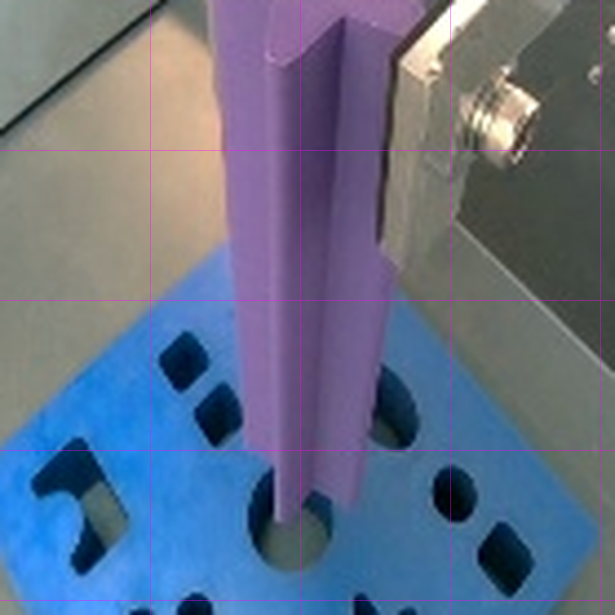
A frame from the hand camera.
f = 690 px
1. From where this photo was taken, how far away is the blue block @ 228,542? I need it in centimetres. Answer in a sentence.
The distance between the lens and the blue block @ 228,542 is 33.8 centimeters.
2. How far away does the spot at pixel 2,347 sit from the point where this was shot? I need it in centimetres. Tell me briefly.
The spot at pixel 2,347 sits 43.4 centimeters from the camera.
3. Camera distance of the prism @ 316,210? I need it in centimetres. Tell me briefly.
The prism @ 316,210 appears at a camera distance of 14.0 centimeters.
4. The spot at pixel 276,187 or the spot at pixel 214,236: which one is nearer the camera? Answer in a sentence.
Between the spot at pixel 276,187 and the spot at pixel 214,236, the lens is nearest to the spot at pixel 276,187.
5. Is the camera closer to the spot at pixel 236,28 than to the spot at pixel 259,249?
yep
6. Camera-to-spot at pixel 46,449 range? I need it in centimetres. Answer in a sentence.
The estimated depth of the spot at pixel 46,449 from the camera is 35.6 centimeters.
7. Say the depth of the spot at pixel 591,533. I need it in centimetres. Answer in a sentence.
The photo places the spot at pixel 591,533 at a depth of 34.1 centimeters.
